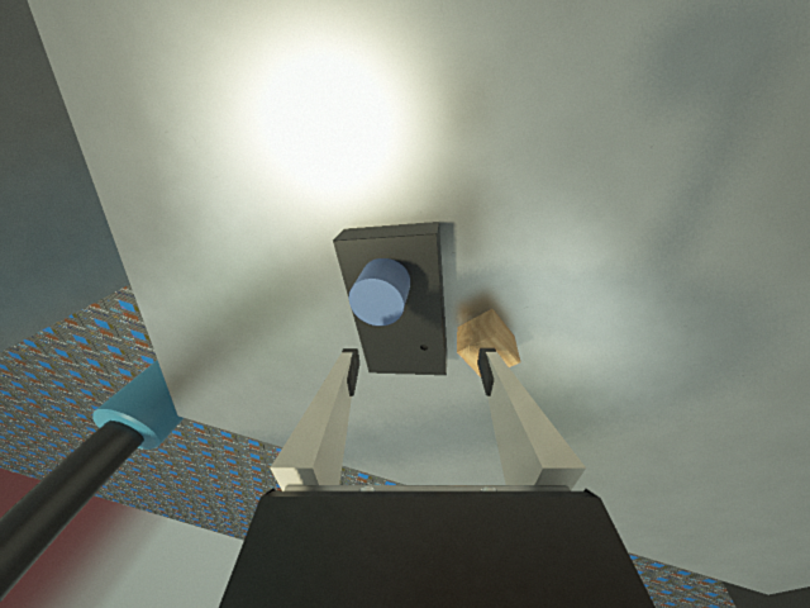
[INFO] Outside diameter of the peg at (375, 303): 3 cm
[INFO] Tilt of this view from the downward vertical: 35°
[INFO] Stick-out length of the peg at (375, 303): 3 cm
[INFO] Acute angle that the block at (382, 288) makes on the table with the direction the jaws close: 83°
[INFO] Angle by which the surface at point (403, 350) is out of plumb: 90°
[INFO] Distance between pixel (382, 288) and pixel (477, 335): 8 cm
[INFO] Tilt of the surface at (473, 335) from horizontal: 90°
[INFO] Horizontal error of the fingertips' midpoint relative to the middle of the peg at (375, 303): 3 cm
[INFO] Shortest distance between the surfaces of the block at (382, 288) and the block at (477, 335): 1 cm
